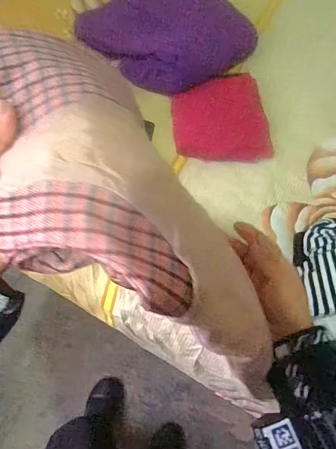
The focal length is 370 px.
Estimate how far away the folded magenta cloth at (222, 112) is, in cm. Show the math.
Endpoints: (172, 121), (268, 121)
Real size ≈ 18.7 cm
Size in the image = 268 - 172 = 96 px
Distance = focal length * real size / size in the image = 370 * 18.7 / 96 = 72.1 cm
